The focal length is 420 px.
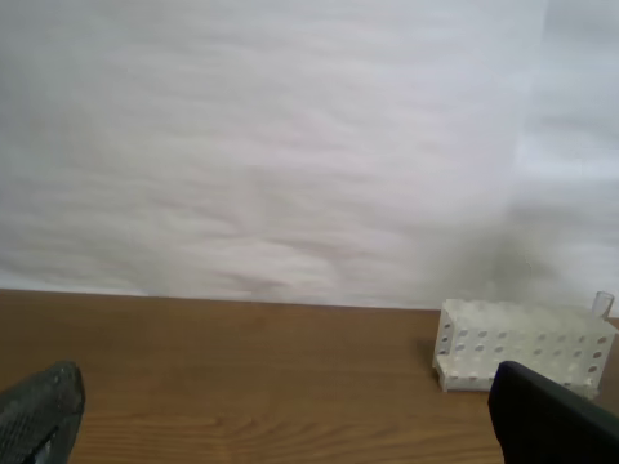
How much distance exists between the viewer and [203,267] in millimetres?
661

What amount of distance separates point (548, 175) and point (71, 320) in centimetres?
72.8

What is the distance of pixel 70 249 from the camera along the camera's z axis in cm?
64.7

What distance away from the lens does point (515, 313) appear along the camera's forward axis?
0.508m

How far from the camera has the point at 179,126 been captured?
23.03 inches

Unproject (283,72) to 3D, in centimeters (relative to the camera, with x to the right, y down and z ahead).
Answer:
(-3.6, -21.5, 56.3)

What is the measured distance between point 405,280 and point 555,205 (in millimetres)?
243

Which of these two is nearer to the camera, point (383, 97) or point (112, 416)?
point (112, 416)

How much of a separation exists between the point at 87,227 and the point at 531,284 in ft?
2.319

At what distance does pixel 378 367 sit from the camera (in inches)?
21.04

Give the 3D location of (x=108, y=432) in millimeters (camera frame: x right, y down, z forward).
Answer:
(-202, 202, 405)

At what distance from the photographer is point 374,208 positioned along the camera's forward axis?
0.631 meters

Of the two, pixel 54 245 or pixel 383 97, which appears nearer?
pixel 383 97

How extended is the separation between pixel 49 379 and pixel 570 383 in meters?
0.576

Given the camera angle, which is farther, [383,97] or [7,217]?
[7,217]

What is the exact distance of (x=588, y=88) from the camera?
57.9cm

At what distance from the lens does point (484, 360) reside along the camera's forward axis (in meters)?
0.496
